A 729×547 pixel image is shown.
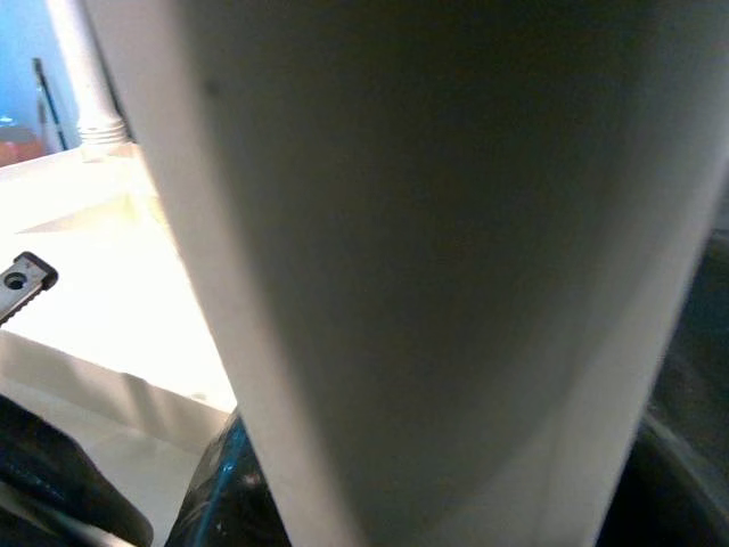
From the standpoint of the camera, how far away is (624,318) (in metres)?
0.069

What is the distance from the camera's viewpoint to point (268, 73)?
0.041 meters

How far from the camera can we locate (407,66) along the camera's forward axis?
0.037 meters

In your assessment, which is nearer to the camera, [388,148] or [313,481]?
[388,148]

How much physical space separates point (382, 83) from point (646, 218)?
46 mm

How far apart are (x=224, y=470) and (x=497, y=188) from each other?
5.4cm

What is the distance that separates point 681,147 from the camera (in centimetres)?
5.8

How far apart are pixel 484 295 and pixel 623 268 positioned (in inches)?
1.06

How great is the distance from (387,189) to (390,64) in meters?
0.010

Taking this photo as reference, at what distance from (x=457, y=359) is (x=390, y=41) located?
32mm

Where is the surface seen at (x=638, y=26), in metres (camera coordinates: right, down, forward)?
(0.025, -0.022, 0.041)

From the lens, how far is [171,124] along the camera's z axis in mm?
52

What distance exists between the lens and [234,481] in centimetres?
6.5

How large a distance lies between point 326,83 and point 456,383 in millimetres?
34

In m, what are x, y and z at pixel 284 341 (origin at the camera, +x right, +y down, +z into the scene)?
(-0.009, 0.008, 0.054)

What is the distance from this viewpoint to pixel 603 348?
0.198 ft

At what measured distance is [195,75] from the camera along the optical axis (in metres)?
0.046

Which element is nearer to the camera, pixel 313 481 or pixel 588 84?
pixel 588 84

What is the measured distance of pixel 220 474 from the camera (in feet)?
0.215

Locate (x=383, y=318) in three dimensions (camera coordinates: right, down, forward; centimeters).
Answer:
(0.2, 0.5, 4.7)
